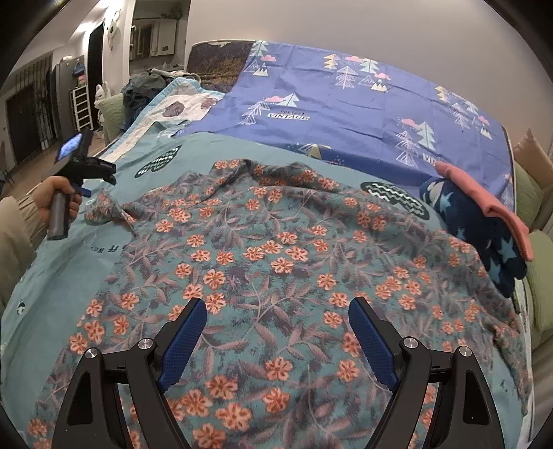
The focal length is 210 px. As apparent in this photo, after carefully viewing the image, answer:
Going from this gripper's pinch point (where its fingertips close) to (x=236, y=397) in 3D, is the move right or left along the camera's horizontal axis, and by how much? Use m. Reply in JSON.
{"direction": "left", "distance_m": 0.028}

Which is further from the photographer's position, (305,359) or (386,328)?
(305,359)

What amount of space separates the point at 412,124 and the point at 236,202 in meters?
0.80

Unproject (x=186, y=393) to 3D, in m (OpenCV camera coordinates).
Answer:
(-0.061, 0.100, 0.105)

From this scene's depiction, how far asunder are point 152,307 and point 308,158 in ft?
1.28

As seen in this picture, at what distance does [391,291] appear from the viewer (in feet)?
0.62

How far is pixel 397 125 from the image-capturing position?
0.62m

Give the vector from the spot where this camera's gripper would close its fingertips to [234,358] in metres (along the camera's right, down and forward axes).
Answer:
(-0.031, 0.044, 0.001)

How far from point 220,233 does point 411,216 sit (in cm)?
25.4

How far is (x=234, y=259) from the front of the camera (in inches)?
7.69

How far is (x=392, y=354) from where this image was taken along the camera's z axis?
65 millimetres

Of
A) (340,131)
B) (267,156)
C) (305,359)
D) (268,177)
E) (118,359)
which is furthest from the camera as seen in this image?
(340,131)

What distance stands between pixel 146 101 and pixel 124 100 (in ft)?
0.46

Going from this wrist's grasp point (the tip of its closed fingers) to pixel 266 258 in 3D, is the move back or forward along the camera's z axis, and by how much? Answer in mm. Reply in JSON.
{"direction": "forward", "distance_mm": 71}

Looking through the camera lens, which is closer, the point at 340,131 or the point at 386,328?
the point at 386,328

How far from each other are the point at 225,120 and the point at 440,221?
78.6 centimetres

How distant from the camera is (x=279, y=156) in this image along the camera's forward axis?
396mm

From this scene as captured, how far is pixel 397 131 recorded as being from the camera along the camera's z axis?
60.6 cm

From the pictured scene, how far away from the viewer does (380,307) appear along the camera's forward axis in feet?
0.57

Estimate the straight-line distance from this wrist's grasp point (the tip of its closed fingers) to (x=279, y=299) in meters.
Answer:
0.04

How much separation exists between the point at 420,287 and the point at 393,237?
0.229 feet

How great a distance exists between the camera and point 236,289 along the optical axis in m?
0.17

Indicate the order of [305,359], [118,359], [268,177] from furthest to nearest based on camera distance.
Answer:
[268,177] → [305,359] → [118,359]

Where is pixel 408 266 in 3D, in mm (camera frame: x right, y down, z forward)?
(153, 28, 217)

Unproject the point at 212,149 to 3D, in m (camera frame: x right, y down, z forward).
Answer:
(-0.148, -0.211, 0.435)

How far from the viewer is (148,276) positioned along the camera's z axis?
0.548 ft

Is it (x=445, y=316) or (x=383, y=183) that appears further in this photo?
(x=383, y=183)
